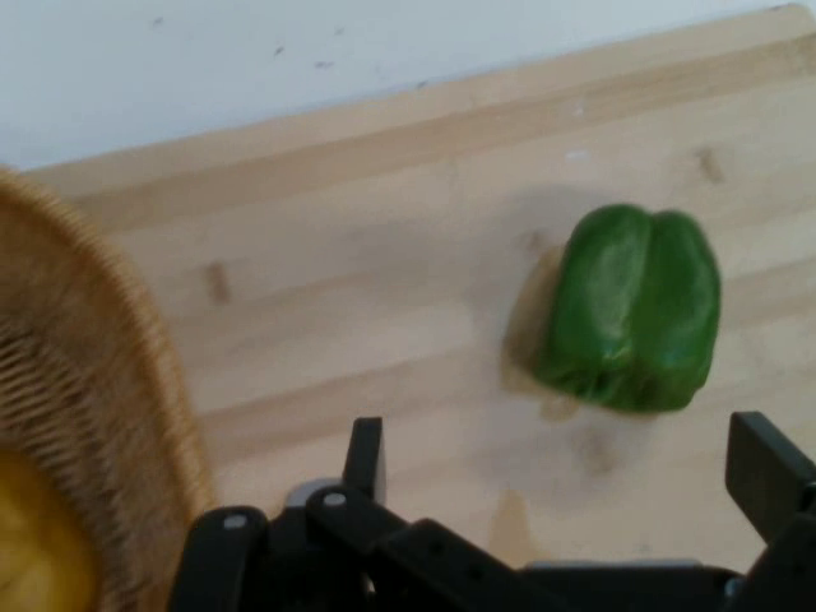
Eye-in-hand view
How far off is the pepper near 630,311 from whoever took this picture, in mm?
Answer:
298 mm.
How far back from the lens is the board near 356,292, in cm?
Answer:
36.5 cm.
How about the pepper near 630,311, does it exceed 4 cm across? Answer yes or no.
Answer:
Yes.
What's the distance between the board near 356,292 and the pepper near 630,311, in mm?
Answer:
129 mm.
